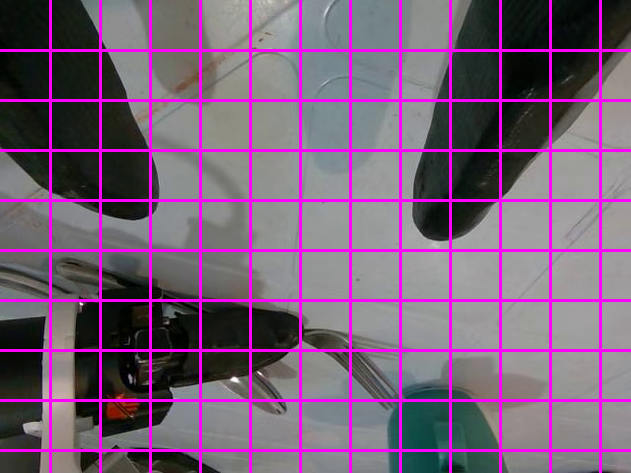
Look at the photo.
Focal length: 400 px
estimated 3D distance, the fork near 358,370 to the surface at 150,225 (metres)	0.160
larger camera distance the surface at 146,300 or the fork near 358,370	fork near 358,370
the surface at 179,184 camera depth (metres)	0.154
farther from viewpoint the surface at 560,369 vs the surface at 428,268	surface at 560,369
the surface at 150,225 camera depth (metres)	0.170
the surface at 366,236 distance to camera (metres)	0.168
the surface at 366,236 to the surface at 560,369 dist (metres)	0.177
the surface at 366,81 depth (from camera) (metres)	0.118
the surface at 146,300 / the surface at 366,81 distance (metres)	0.136
